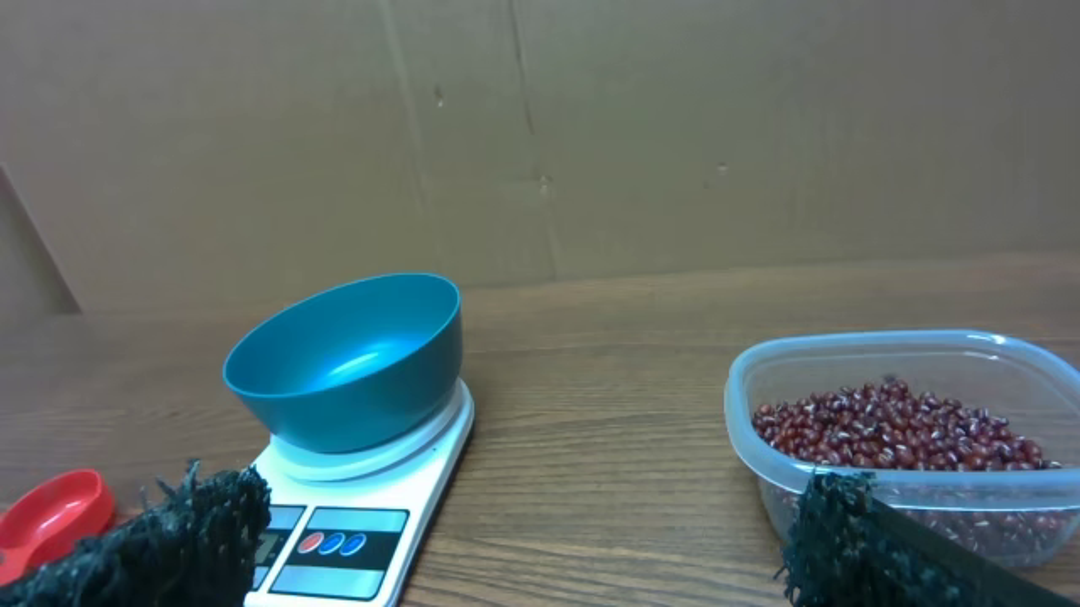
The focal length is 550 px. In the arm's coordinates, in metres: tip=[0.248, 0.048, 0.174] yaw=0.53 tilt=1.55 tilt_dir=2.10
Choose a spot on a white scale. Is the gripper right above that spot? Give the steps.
White scale: at (355, 499)
Going straight down, the gripper lands: below the image
Gap right in the image ≈ -0.147 m
Gap up in the image ≈ 0.186 m
Image right, in the arm's axes = (cos(yaw), sin(yaw)) = (cos(0.53), sin(0.53)) = (0.863, 0.506)
Image up, in the arm's axes = (-sin(yaw), cos(yaw)) = (-0.506, 0.863)
Move = gap right × image right + gap up × image up = -0.147 × (0.863, 0.506) + 0.186 × (-0.506, 0.863) = (-0.221, 0.086) m
Goal = tip + move = (0.248, 0.048) + (-0.221, 0.086) = (0.027, 0.134) m
Distance to move = √((-0.221)² + 0.086²) = 0.237 m
Lined up (within 0.02 m)? 0.237 ≥ 0.02, so no
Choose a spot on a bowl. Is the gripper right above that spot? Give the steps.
Bowl: at (350, 388)
Going straight down, the gripper lands: below the image
Gap right in the image ≈ -0.128 m
Gap up in the image ≈ 0.195 m
Image right, in the arm's axes = (cos(yaw), sin(yaw)) = (cos(0.53), sin(0.53)) = (0.863, 0.506)
Image up, in the arm's axes = (-sin(yaw), cos(yaw)) = (-0.506, 0.863)
Move = gap right × image right + gap up × image up = -0.128 × (0.863, 0.506) + 0.195 × (-0.506, 0.863) = (-0.209, 0.104) m
Goal = tip + move = (0.248, 0.048) + (-0.209, 0.104) = (0.039, 0.152) m
Distance to move = √((-0.209)² + 0.104²) = 0.233 m
Lined up (within 0.02 m)? 0.233 ≥ 0.02, so no
